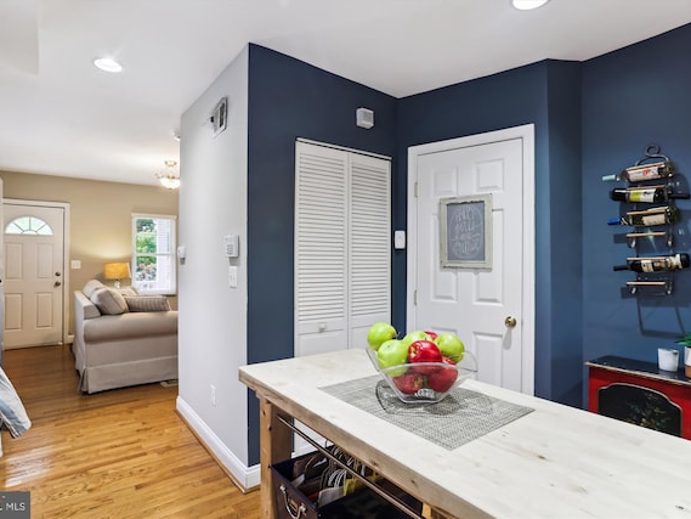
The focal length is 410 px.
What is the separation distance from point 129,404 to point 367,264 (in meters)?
2.43

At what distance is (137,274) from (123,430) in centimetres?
417

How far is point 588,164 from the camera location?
2.50 m

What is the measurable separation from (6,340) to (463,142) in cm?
623

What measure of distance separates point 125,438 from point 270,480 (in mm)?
1995

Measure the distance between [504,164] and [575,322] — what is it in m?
1.03

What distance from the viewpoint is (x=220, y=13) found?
1.96 metres

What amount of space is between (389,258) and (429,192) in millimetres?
536

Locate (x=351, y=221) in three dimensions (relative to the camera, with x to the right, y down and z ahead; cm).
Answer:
(4, -25, 273)

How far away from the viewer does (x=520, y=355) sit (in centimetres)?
246

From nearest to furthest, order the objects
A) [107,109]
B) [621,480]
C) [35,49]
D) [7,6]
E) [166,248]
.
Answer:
[621,480]
[7,6]
[35,49]
[107,109]
[166,248]

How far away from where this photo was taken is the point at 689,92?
2.15m

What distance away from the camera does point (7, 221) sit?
549 centimetres

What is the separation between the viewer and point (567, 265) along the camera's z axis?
2460mm

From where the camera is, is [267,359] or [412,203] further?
[412,203]

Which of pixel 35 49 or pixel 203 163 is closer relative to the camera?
pixel 35 49

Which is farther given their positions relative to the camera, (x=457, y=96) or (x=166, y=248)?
(x=166, y=248)

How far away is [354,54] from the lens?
2.38 m

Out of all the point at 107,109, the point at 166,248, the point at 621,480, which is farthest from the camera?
the point at 166,248

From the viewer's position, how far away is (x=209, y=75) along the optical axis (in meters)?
2.63

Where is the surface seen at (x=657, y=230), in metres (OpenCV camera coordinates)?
(1.67, -0.16, 2.25)

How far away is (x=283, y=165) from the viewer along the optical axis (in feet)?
7.80

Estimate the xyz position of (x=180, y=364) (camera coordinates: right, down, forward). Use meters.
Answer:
(-1.35, 0.85, 3.34)
